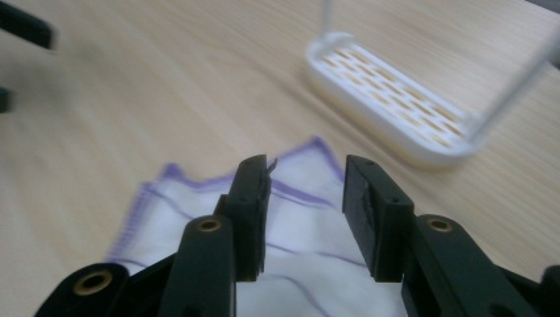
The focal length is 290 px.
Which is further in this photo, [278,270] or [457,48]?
[457,48]

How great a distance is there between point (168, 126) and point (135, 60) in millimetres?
97

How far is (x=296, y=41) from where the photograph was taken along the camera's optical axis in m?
0.301

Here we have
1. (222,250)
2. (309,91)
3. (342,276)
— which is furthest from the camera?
(309,91)

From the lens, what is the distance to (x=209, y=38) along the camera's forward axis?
303 millimetres

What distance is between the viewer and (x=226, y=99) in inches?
10.18

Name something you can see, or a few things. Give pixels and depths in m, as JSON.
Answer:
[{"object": "cloth", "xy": [176, 210], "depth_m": 0.204}]

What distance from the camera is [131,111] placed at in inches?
9.90

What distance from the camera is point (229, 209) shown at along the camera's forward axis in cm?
7.3

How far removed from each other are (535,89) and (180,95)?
32.9cm

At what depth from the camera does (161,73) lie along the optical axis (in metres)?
0.276

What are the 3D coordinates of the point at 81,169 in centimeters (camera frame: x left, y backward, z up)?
(15.4, -22.1, -0.9)

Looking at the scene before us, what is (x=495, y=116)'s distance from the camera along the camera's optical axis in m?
0.247

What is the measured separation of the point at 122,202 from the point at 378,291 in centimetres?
18.4

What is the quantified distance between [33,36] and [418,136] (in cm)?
33.0

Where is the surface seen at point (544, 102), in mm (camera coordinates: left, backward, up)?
(-239, -258, 51)

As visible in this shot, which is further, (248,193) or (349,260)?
(349,260)

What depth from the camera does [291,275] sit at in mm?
181
